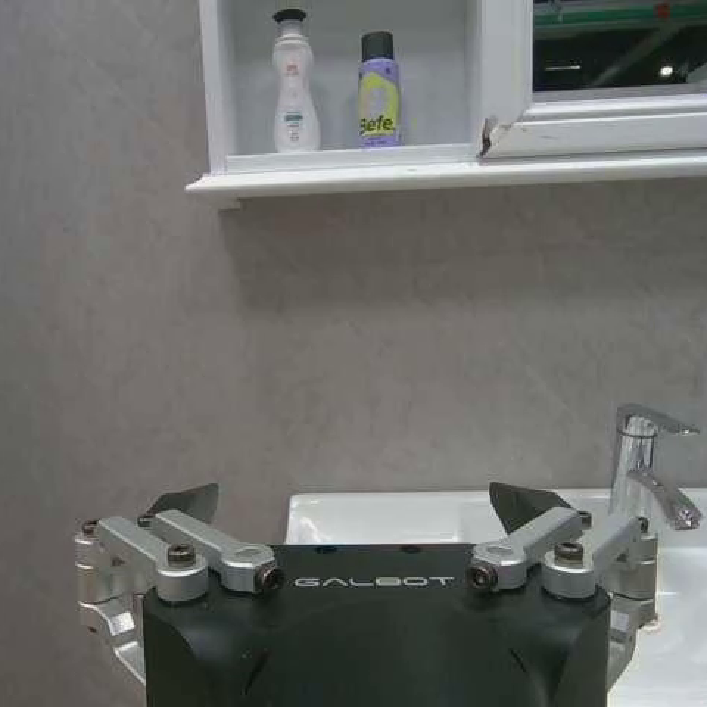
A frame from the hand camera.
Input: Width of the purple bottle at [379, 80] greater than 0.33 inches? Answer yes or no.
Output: yes
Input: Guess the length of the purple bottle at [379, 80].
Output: approx. 2.1 inches
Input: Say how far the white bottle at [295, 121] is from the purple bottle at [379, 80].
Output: approx. 1.7 inches
